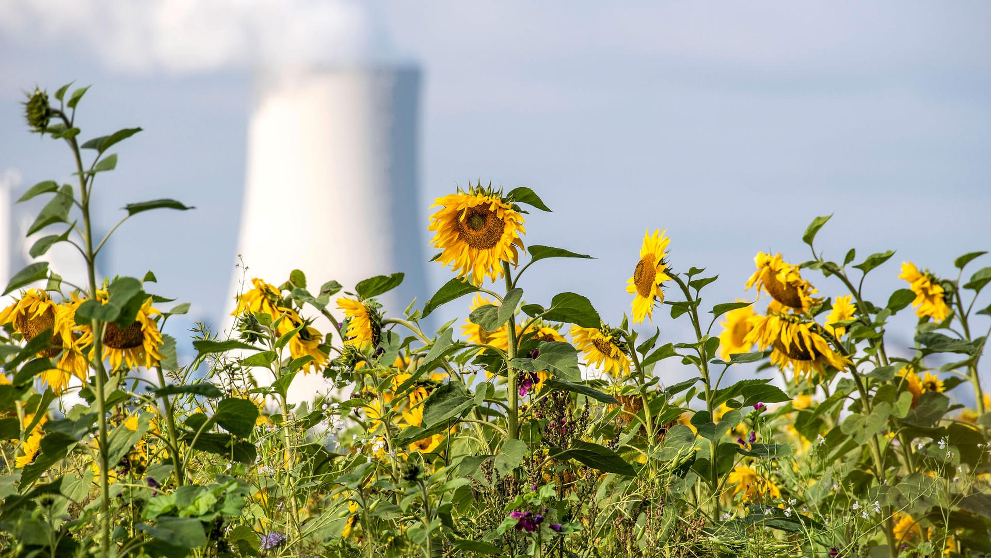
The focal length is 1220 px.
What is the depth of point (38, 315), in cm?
216.8
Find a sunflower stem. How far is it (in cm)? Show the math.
Location: (508, 367)
Opposite edges: (507, 261), (514, 438)
Span in pixels = √((514 − 507)² + (438 − 261)²) = 177 px
Physical span ≈ 29.6 cm
Distance from the camera = focal length × physical span ÷ span in pixels = 1220 × 29.6 ÷ 177 = 204.0 cm
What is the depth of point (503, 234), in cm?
207.0
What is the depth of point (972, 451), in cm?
258.8
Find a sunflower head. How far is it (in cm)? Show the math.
Location: (477, 233)
Opposite edges: (444, 196), (513, 265)
Span in pixels = √((513 − 444)² + (265 − 196)²) = 98 px
Physical span ≈ 16.9 cm
Distance from the camera = focal length × physical span ÷ span in pixels = 1220 × 16.9 ÷ 98 = 210.4 cm
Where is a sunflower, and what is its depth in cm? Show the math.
Location: (793, 343)
Opposite edges: (750, 320), (843, 369)
Span in pixels = √((843 − 750)² + (369 − 320)²) = 105 px
Physical span ≈ 21.4 cm
Distance from the camera = focal length × physical span ÷ span in pixels = 1220 × 21.4 ÷ 105 = 248.6 cm
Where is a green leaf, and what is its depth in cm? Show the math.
Location: (595, 458)
Opposite edges: (551, 449), (635, 471)
Span in pixels = √((635 − 551)² + (471 − 449)²) = 87 px
Physical span ≈ 14.2 cm
Distance from the camera = focal length × physical span ÷ span in pixels = 1220 × 14.2 ÷ 87 = 199.1 cm
